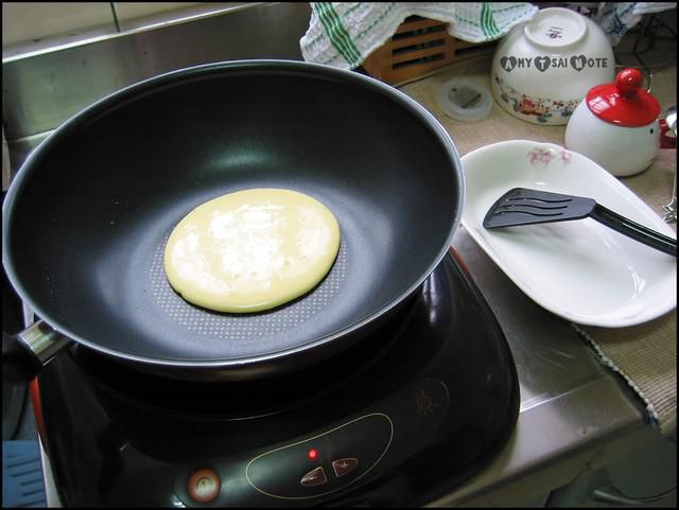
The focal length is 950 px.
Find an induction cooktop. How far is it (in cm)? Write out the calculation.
Position in the image: (295, 420)
Opposite edges: (49, 454), (516, 386)
Size in the image = √((516 − 49)² + (454 − 386)²) = 472 px
Physical size ≈ 32.2 cm
Distance = focal length × physical size ÷ size in the image = 950 × 32.2 ÷ 472 = 64.8 cm
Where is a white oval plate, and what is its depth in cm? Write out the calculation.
Position in the image: (570, 248)
Opposite edges: (466, 155), (665, 312)
Size in the image = √((665 − 466)² + (312 − 155)²) = 253 px
Physical size ≈ 20.0 cm
Distance = focal length × physical size ÷ size in the image = 950 × 20.0 ÷ 253 = 75.1 cm
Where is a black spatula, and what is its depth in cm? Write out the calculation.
Position in the image: (567, 211)
Opposite edges: (494, 203), (675, 241)
Size in the image = √((675 − 494)² + (241 − 203)²) = 185 px
Physical size ≈ 14.6 cm
Distance = focal length × physical size ÷ size in the image = 950 × 14.6 ÷ 185 = 75.0 cm
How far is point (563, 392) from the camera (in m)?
0.70
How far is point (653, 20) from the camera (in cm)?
99.7
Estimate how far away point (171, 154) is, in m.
0.84
